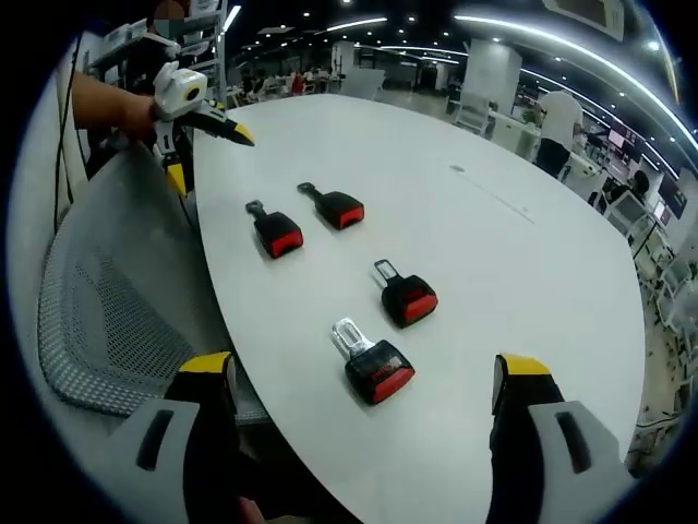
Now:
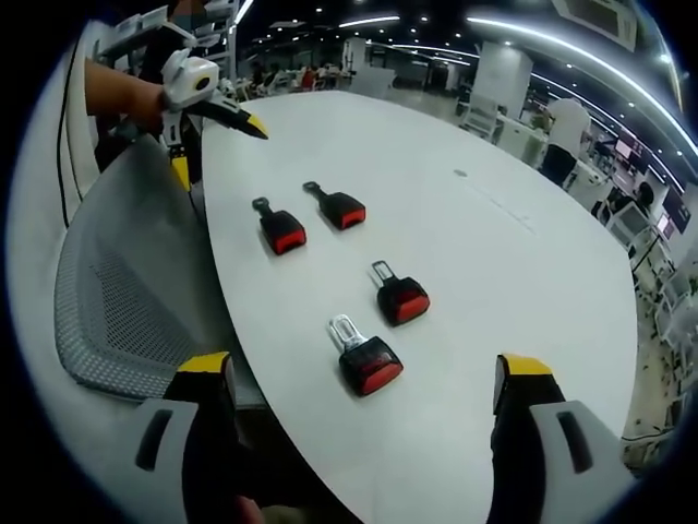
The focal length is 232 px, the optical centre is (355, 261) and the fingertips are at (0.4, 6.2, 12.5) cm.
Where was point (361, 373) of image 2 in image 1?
[370, 380]
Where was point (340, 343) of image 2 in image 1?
[345, 349]
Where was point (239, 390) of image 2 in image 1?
[239, 400]
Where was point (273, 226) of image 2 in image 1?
[268, 228]
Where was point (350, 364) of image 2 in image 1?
[357, 371]
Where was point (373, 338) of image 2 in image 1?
[381, 342]
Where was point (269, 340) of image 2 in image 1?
[269, 349]
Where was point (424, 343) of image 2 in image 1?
[433, 344]
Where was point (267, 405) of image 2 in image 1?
[269, 417]
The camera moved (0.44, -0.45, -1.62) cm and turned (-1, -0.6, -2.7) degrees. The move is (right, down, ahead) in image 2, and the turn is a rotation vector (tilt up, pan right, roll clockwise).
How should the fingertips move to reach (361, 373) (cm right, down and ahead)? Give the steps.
Match in image 1: (370, 380)
Lens distortion: small
Without the rotation = (370, 380) rotated by (1, 0.6, 2.7) degrees = (367, 376)
Disparity in x = 367 - 361 = 6 px, too small to triangulate
Depth by eye ≈ 20.2 cm
Right of the camera ≈ 0.5 cm
Down from the camera ≈ 10.6 cm
From the fingertips = (right, down, depth) - fingertips = (0.5, 10.6, 20.2) - (0.4, 6.2, 12.5) = (0.1, 4.4, 7.7) cm
Between the fingers? no
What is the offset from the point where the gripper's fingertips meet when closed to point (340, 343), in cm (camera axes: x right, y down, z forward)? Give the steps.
Match in image 1: (345, 349)
Lens distortion: small
Without the rotation = (345, 349) rotated by (1, 0.6, 2.7) degrees = (343, 344)
Disparity in x = 343 - 340 = 3 px, too small to triangulate
Depth by eye ≈ 24.5 cm
Right of the camera ≈ -1.7 cm
Down from the camera ≈ 9.0 cm
From the fingertips = (right, down, depth) - fingertips = (-1.7, 9.0, 24.5) - (0.4, 6.2, 12.5) = (-2.1, 2.8, 12.0) cm
Between the fingers? no
